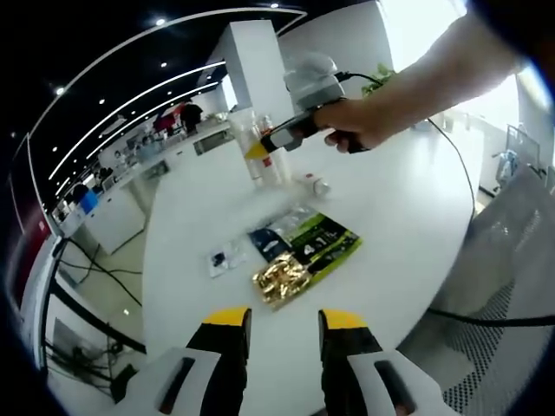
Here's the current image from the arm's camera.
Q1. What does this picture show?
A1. It shows a wide-angle view of a white table with shiny packets and containers on it, as a person's hand holds a yellow-tipped gripper over it.

Q2. Next: the spot at pixel (176, 288) or the spot at pixel (222, 78), which is closer to the camera?
A2. Pretty sure it's the spot at pixel (176, 288).

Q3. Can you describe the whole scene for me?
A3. A white table in a bright indoor room holds a few small packets and some bottles or containers toward the back. A person's arm reaches in from the right holding a gripper device, and two yellow-tipped gripper fingers point in from the bottom. Behind the table there are counters, a white pillar and a dark ceiling with strip lights.

Q4. depth from camera for the point at (221, 258)
Report lengths in centimetres.
A4. The point at (221, 258) sits about 27.3 centimetres away.

Q5. distance from the spot at pixel (283, 339) to the point at (221, 258) (centimetres)?
A5. 16.1 centimetres

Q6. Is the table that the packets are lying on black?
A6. No, the table is white.

Q7. Need depth of the spot at pixel (185, 317) from the camera. Report lengths in centimetres.
A7. 20.1 centimetres from the camera.

